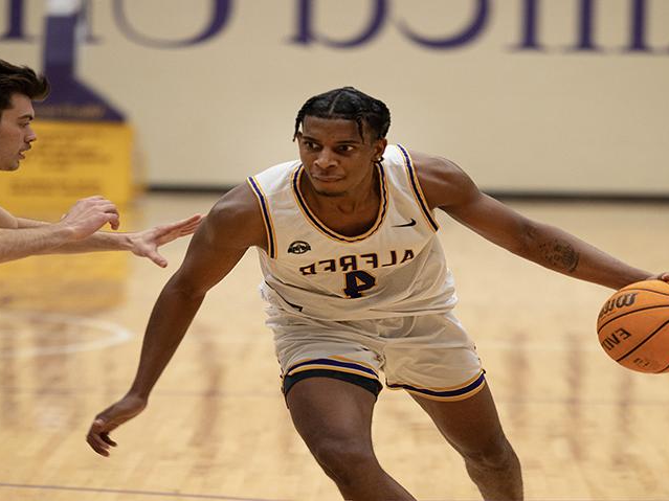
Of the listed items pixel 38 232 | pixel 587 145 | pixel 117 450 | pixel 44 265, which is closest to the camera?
pixel 38 232

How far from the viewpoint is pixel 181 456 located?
10.1 metres

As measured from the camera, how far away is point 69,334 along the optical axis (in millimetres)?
15131

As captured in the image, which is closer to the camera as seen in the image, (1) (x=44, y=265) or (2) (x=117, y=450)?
(2) (x=117, y=450)

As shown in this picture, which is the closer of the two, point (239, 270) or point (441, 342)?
point (441, 342)

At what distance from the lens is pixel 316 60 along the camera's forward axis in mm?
32532

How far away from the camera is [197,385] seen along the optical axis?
1272 centimetres

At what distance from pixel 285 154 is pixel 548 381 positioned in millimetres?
20143

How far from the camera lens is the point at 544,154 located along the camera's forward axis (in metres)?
32.8

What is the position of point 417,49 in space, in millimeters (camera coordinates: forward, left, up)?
(32402, -1191, 2895)

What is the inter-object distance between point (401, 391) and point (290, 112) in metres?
20.6

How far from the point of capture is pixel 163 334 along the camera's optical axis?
7.08m

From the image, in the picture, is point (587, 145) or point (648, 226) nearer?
point (648, 226)

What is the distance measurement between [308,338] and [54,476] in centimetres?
247

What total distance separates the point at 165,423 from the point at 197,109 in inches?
865

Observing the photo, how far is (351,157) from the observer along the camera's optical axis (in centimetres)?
670

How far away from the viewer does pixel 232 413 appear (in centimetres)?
1156

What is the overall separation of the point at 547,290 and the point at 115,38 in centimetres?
1454

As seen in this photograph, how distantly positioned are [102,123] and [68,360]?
51.2ft

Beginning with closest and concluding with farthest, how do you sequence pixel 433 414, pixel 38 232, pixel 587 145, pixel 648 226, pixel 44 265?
pixel 38 232 → pixel 433 414 → pixel 44 265 → pixel 648 226 → pixel 587 145

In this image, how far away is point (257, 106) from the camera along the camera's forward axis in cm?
3288

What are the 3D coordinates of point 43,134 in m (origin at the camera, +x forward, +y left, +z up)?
(28.90, 3.74, 1.49)

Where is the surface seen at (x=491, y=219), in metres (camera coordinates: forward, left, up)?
(7.27, -0.51, 0.10)
